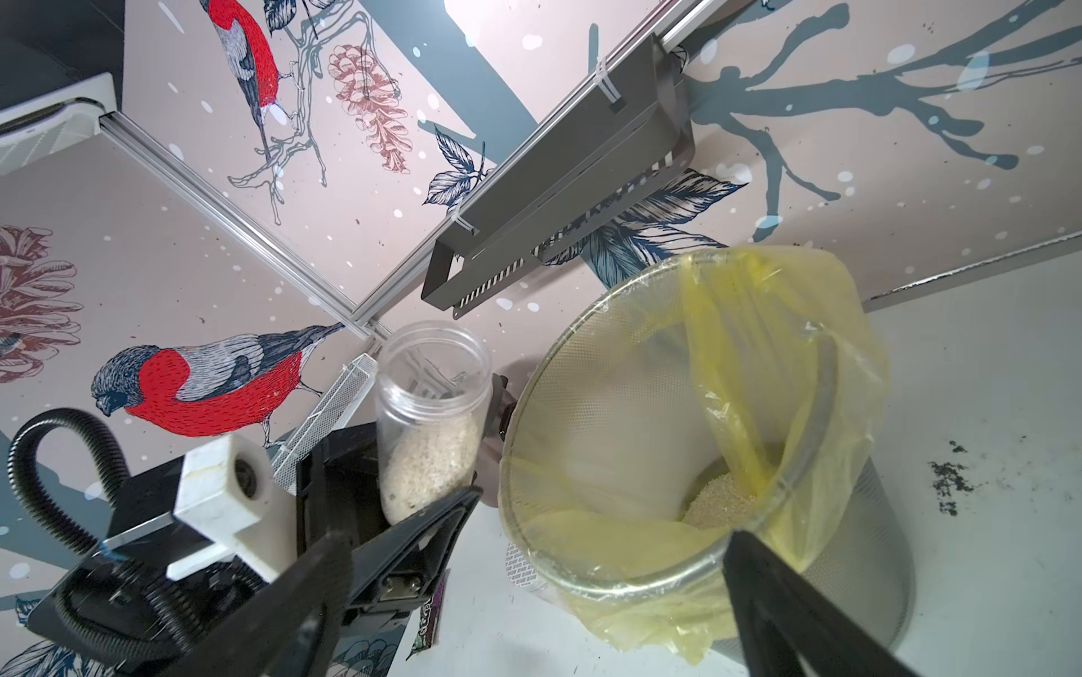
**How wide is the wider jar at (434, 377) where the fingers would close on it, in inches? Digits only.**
2.1

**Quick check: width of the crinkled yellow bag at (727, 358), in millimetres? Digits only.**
246

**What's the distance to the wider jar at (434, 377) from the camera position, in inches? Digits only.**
7.2

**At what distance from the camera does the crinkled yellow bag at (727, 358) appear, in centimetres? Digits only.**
36.0

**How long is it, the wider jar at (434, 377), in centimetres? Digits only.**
9.0

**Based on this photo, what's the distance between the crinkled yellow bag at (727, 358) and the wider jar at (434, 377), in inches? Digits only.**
11.4

